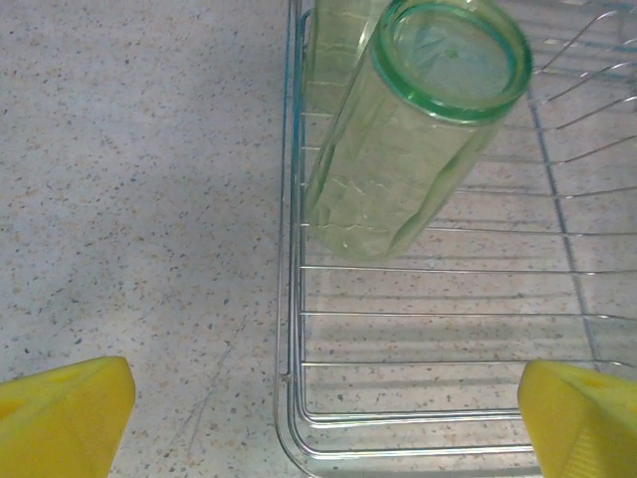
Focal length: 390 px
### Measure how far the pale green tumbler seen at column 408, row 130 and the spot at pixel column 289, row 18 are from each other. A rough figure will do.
Straight line: 27 centimeters.

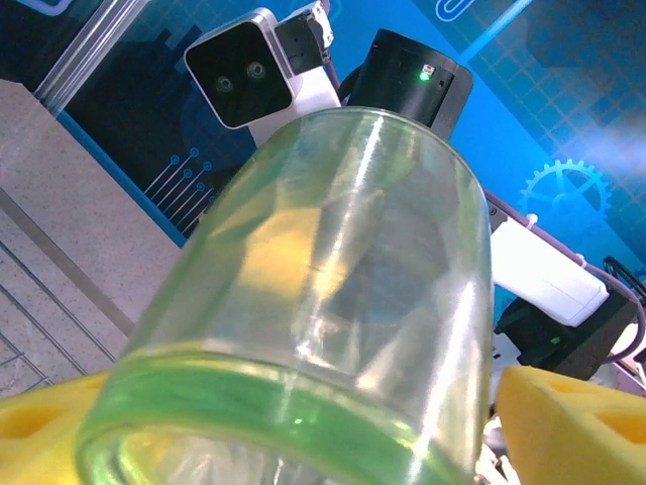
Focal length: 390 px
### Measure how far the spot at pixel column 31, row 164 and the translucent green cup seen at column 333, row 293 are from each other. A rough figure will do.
Straight line: 68 centimeters.

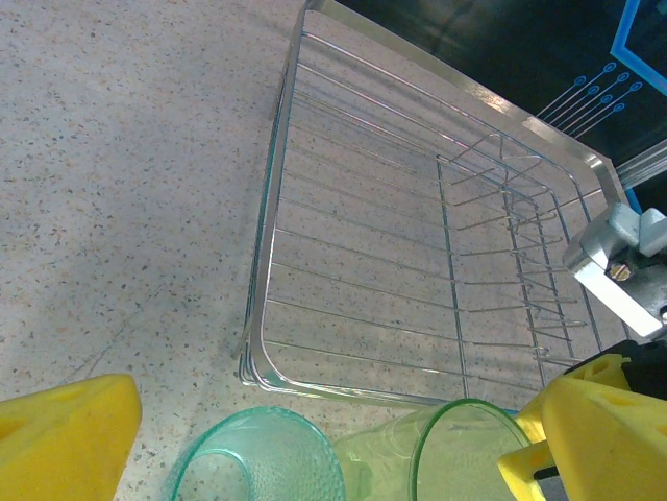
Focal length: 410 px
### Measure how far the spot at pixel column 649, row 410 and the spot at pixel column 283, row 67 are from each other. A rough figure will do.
Straight line: 45 centimeters.

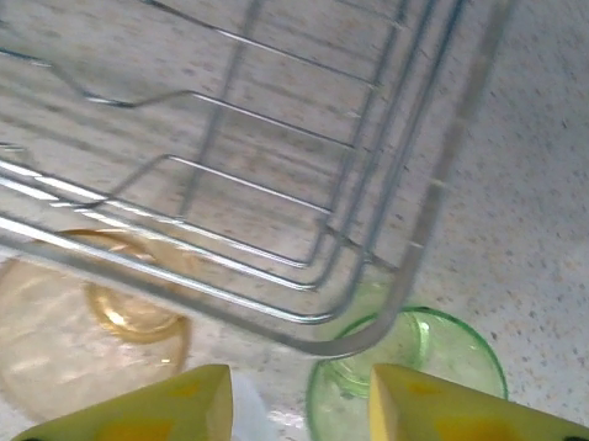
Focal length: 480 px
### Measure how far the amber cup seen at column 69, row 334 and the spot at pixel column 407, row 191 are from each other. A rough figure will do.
Straight line: 19 centimeters.

